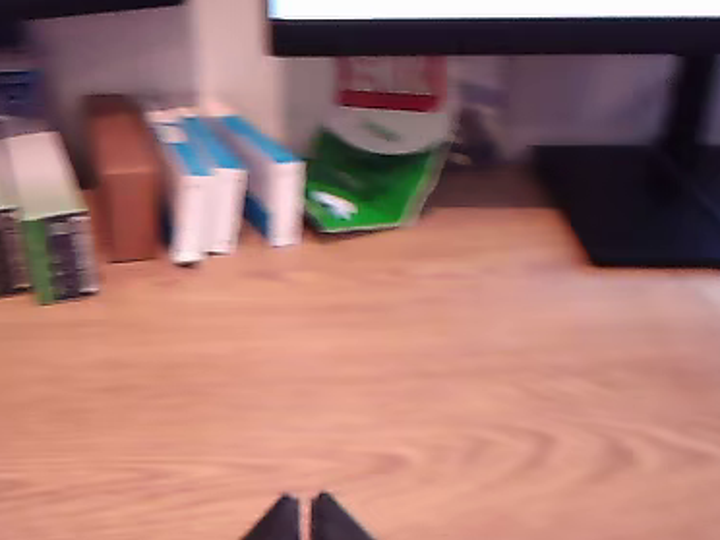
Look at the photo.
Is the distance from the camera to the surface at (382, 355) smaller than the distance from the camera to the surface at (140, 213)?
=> yes
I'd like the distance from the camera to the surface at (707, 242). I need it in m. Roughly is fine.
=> about 0.52 metres
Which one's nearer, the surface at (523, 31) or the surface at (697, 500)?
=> the surface at (697, 500)
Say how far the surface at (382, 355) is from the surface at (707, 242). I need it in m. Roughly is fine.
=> about 0.22 metres
